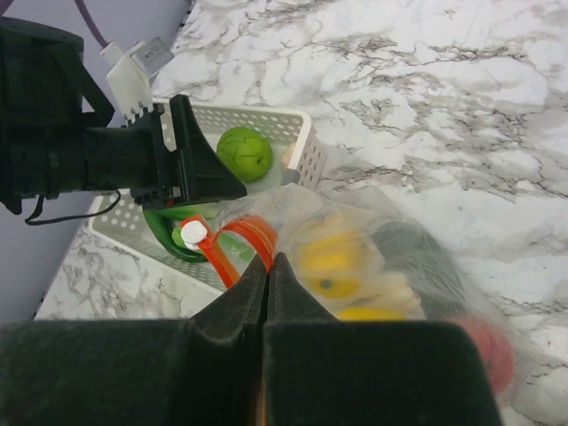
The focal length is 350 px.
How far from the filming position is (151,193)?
0.330m

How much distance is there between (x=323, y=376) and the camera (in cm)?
3.1

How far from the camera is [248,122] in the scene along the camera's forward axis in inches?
16.99

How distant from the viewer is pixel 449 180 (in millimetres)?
360

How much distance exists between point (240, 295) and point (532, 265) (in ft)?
1.029

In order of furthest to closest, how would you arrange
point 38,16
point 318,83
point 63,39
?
point 38,16, point 318,83, point 63,39

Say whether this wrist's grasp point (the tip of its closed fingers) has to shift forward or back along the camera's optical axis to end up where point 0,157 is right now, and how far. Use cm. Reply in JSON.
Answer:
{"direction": "forward", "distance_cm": 9.3}

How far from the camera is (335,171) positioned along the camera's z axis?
0.425 meters

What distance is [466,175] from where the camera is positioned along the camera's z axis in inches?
13.91

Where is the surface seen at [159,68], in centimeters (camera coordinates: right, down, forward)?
(-12.1, -14.0, 33.0)

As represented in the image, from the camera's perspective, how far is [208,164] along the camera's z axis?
352 mm

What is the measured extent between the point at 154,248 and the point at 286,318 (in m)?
0.443

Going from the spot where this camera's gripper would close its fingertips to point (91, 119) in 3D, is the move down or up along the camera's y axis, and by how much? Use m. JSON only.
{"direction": "up", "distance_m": 0.099}

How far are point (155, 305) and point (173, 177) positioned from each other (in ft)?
0.830

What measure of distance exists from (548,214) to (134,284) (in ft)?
1.734

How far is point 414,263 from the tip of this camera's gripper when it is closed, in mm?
224

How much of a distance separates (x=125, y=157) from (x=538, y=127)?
0.389m

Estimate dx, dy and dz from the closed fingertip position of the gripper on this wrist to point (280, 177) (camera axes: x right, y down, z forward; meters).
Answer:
(-0.002, -0.068, 0.299)

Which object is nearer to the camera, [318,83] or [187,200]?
[187,200]

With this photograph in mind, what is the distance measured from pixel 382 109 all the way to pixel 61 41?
0.327 m

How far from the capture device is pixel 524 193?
325 millimetres

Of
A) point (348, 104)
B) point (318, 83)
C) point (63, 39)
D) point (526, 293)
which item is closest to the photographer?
point (63, 39)

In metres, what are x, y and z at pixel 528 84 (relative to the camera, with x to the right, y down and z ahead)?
(0.246, -0.132, 0.350)

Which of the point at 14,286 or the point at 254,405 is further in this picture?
the point at 14,286

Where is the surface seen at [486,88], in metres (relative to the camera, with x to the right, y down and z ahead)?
(0.214, -0.135, 0.369)

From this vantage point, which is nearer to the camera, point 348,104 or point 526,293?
point 526,293

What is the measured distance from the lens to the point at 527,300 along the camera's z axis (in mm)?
301
